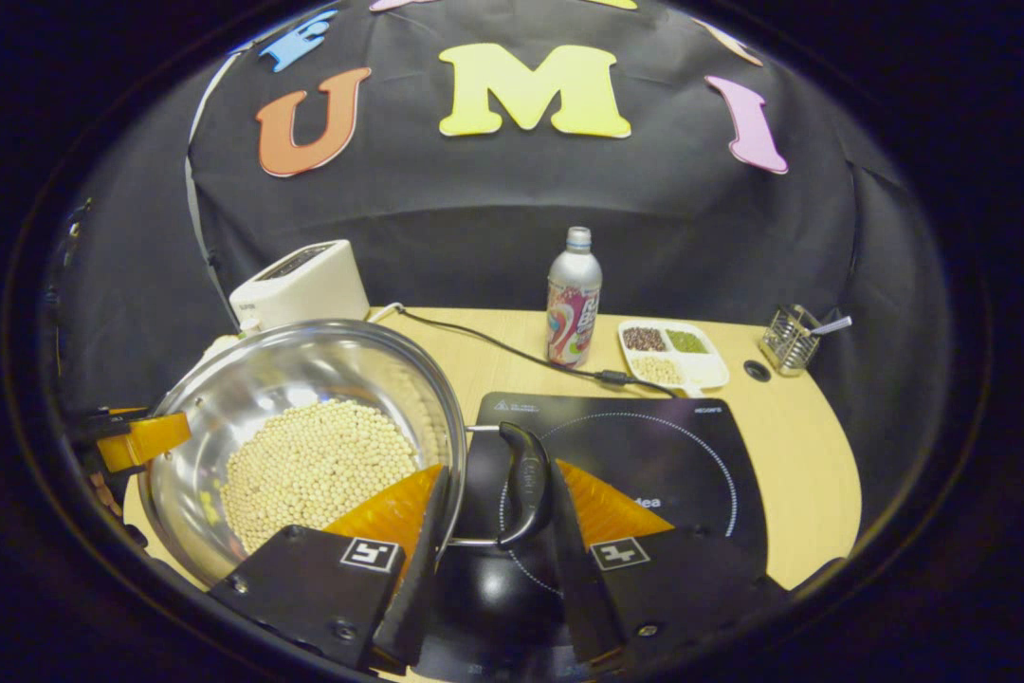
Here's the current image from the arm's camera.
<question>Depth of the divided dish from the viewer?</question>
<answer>The divided dish sits about 415 mm away.</answer>
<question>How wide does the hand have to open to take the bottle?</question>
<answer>Around 65 mm across.</answer>
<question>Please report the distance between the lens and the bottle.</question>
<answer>Looks like 344 mm.</answer>
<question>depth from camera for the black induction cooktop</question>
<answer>Around 225 mm.</answer>
